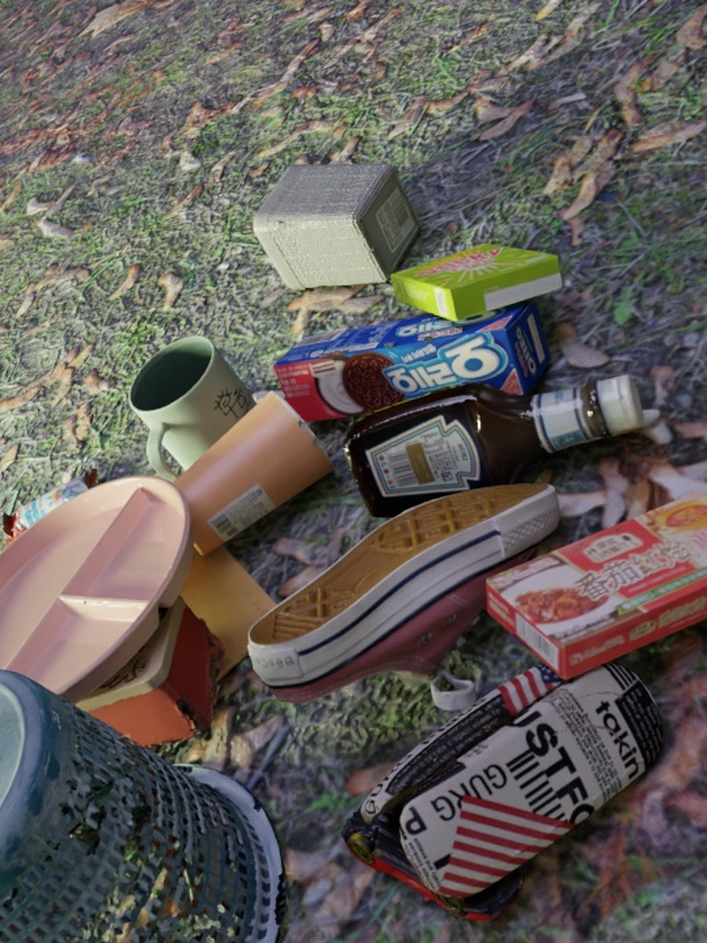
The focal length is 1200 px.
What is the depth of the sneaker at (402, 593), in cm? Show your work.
Edge pixels: (278, 697), (553, 487)
True size across the line of sight: about 21.4 cm
Size in the image = sqrt((553 - 278)^2 + (697 - 487)^2) = 346 px
Distance = focal length * true size / size in the image = 1200 * 21.4 / 346 = 74.2 cm
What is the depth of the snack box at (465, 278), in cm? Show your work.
Edge pixels: (406, 305), (556, 255)
True size across the line of sight: about 12.2 cm
Size in the image = sqrt((556 - 406)^2 + (305 - 255)^2) = 158 px
Distance = focal length * true size / size in the image = 1200 * 12.2 / 158 = 92.7 cm
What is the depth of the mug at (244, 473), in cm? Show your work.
Edge pixels: (194, 542), (326, 453)
True size across the line of sight: about 12.2 cm
Size in the image = sqrt((326 - 194)^2 + (542 - 453)^2) = 159 px
Distance = focal length * true size / size in the image = 1200 * 12.2 / 159 = 92.1 cm
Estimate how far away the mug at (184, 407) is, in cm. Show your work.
Edge pixels: (149, 462), (239, 377)
True size across the line of sight: about 10.1 cm
Size in the image = sqrt((239 - 149)^2 + (462 - 377)^2) = 124 px
Distance = focal length * true size / size in the image = 1200 * 10.1 / 124 = 97.7 cm
